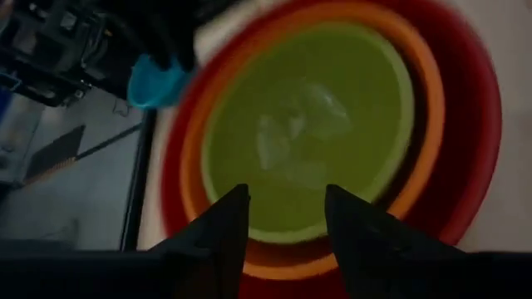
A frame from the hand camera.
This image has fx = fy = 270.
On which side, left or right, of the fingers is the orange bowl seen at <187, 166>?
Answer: left
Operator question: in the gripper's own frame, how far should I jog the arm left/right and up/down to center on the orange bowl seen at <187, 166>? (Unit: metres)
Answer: left: 0.088 / down: 0.045
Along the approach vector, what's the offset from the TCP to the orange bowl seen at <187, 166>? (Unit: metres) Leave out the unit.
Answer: 0.140
